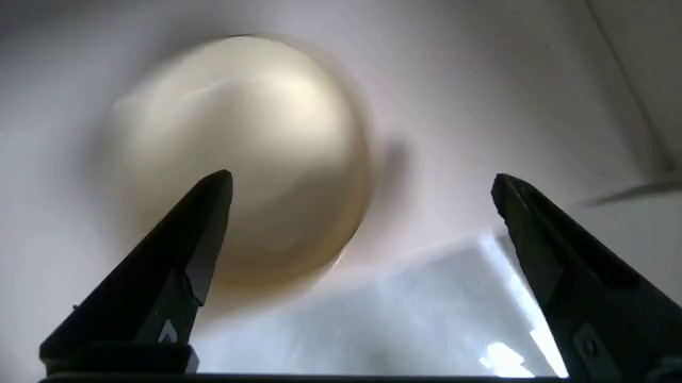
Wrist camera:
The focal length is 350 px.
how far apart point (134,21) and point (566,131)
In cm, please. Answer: 30
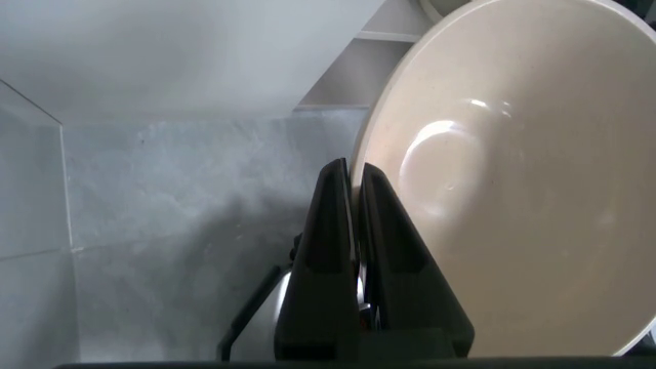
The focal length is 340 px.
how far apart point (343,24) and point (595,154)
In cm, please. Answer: 27
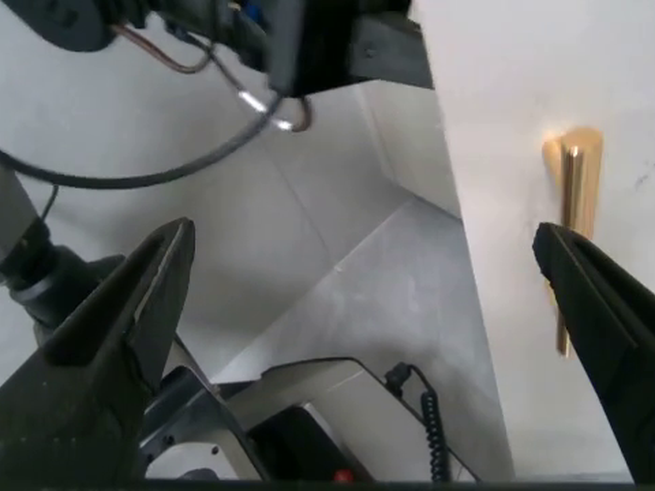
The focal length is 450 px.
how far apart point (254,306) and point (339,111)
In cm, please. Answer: 46
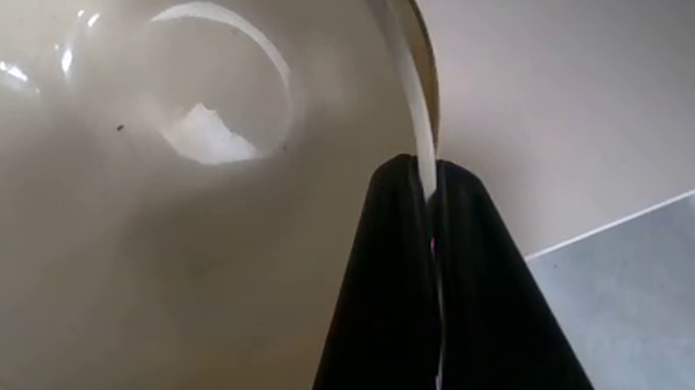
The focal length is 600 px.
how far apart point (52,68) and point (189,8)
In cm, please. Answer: 5
